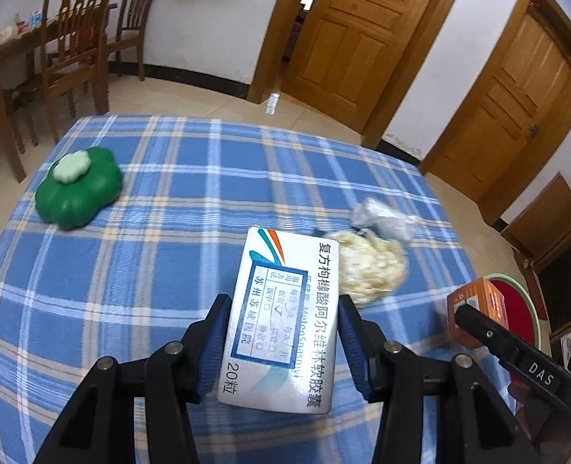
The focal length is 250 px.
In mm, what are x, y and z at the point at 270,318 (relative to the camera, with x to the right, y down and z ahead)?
(-6, 38, 104)

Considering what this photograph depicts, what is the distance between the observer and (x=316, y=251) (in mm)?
124

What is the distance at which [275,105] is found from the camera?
1674 mm

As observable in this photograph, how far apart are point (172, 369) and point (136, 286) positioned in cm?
11.3

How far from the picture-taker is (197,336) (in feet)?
0.262

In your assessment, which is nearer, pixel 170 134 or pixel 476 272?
pixel 170 134

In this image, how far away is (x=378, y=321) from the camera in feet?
0.612

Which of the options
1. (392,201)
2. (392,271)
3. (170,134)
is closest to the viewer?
(392,271)

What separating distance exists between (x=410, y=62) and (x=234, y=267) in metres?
1.635

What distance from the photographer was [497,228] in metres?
1.682

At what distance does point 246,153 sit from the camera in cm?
27.4

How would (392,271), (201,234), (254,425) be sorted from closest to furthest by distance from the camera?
(254,425) < (392,271) < (201,234)

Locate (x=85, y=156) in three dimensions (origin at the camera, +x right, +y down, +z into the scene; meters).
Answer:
(-0.176, -0.068, 0.158)

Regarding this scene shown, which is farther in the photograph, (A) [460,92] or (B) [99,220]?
(A) [460,92]

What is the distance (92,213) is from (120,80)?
7.356ft

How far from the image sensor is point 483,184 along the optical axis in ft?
5.537

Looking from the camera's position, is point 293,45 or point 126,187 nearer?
point 126,187

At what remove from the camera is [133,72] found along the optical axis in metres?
1.527

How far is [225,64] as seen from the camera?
1446 millimetres

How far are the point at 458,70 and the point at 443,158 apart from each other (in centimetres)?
80.7

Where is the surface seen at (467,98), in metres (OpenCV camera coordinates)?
(1.185, -0.882, 1.117)

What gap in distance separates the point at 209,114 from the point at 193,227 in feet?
4.727

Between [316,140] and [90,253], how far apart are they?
31.1 centimetres
